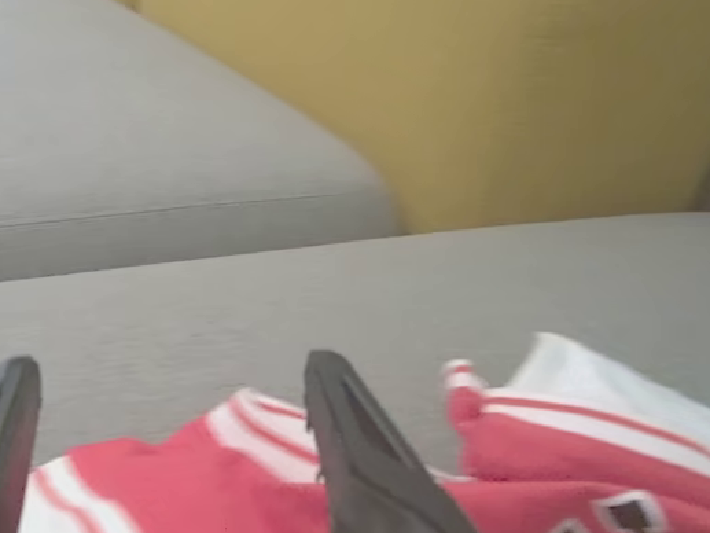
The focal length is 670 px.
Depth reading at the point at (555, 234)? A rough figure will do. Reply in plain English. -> The camera's distance to the point at (555, 234) comes out to 54 centimeters.
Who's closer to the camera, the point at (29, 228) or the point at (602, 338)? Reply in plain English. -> Looking at the point at (29, 228) and the point at (602, 338), what sits nearer the lens is the point at (602, 338).
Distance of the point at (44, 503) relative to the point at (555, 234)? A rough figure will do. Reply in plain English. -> The Euclidean distance from the point at (555, 234) to the point at (44, 503) measures 43 centimeters.
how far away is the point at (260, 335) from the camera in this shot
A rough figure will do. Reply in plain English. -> The camera sees the point at (260, 335) at a depth of 33 centimeters.
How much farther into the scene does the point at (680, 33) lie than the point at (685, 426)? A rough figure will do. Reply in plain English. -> Measured from the camera, the point at (680, 33) sits behind the point at (685, 426) by 44 centimeters.
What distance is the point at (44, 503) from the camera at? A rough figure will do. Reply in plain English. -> From where the picture was taken, the point at (44, 503) is about 18 centimeters away.
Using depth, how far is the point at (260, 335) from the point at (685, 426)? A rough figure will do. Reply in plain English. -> The point at (260, 335) and the point at (685, 426) sit about 17 centimeters from each other.
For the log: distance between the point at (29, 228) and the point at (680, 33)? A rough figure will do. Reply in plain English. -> Measured point to point, the point at (29, 228) and the point at (680, 33) are 57 centimeters apart.
